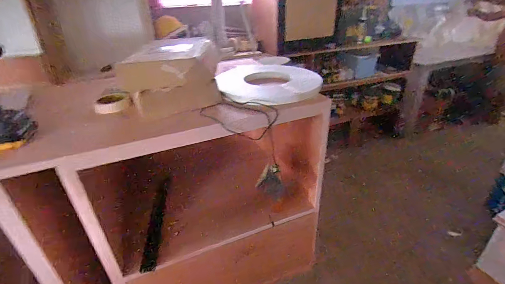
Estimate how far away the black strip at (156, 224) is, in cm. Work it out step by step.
Edge pixels: (166, 176), (146, 272)
True span ≈ 27.1 cm
Apparent span = √((166 - 146)² + (272 - 176)²) = 98 px
Focal length ≈ 270 px
Distance = focal length × true span / apparent span = 270 × 27.1 / 98 = 74.7 cm
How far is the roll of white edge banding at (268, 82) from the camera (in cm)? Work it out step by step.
Edge pixels: (216, 83), (322, 83)
True span ≈ 35.2 cm
Apparent span = 322 - 216 = 106 px
Distance = focal length × true span / apparent span = 270 × 35.2 / 106 = 89.7 cm
